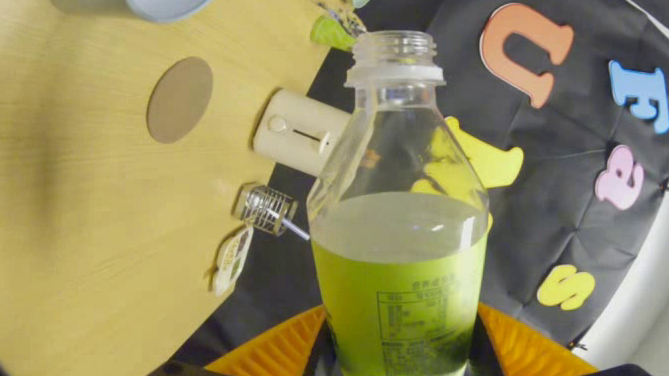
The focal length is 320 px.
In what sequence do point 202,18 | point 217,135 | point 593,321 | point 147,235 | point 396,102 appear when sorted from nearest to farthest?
point 396,102 < point 202,18 < point 147,235 < point 217,135 < point 593,321

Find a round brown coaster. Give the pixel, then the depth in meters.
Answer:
(179, 99), 0.370 meters

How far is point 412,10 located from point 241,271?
0.972m

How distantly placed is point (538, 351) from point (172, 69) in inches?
16.59

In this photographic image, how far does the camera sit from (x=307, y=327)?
0.404ft

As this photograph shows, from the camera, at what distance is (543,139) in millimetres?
784

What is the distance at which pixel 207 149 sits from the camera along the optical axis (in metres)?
0.522

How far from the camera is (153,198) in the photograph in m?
0.413

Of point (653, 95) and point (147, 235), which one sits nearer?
point (147, 235)

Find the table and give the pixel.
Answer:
(57, 251)

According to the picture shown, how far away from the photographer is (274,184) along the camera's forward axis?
878 mm

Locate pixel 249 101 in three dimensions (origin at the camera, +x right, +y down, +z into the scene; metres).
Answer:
(-0.169, -0.185, 0.584)

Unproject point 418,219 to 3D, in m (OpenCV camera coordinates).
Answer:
(0.024, 0.011, 0.091)

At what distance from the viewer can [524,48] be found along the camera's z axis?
72.0 centimetres

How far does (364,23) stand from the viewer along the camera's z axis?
2.438ft

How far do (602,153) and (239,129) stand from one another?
1045 millimetres

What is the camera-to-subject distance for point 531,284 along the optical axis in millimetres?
869

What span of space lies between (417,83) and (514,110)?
0.852 meters

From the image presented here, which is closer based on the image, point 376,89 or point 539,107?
point 376,89
